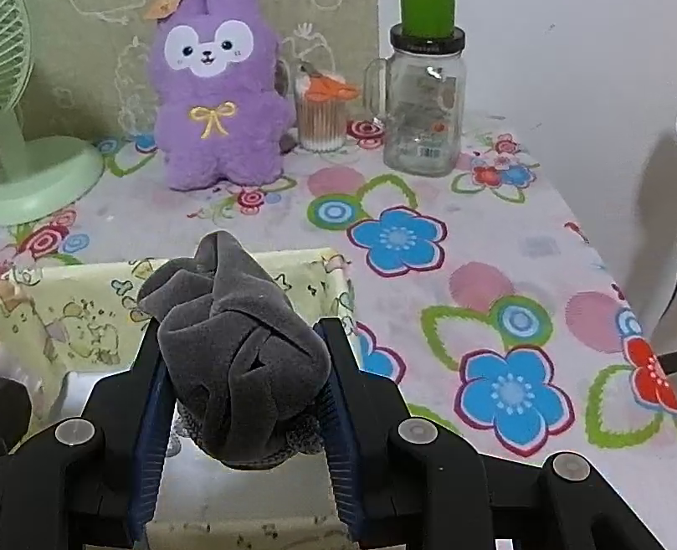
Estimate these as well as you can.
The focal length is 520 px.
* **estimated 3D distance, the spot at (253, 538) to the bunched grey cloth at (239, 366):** 97 mm
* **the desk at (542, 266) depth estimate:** 407 mm
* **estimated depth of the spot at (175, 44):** 454 mm
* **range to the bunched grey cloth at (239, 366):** 99 mm
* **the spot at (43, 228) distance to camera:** 453 mm
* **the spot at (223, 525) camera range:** 163 mm
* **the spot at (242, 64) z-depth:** 459 mm
